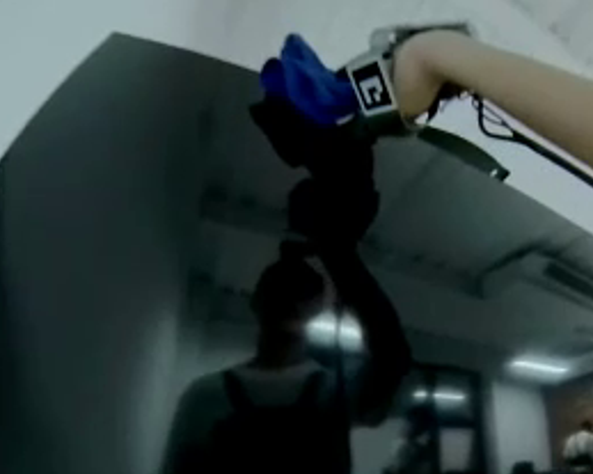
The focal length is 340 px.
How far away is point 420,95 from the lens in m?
0.314

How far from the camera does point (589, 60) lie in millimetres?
1262

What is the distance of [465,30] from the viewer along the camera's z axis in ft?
1.012

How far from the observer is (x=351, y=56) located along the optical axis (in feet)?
5.403

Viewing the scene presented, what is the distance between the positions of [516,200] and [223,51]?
5.461 feet

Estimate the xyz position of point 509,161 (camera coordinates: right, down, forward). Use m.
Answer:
(1.241, -0.521, 1.862)

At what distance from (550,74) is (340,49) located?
158.2 cm

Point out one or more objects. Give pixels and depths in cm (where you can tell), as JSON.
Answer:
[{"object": "cloth", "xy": [298, 88], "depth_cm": 40.1}, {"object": "screen", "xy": [78, 351]}]

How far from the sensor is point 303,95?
1.311 feet

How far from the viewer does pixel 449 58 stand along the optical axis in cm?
28.2

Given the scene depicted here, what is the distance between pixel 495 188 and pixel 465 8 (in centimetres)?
132.4

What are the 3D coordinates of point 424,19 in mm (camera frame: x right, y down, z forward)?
(493, -1000, 1421)

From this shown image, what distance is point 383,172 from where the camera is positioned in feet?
1.328

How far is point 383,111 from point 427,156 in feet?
0.492

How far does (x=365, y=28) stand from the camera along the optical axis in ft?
5.013
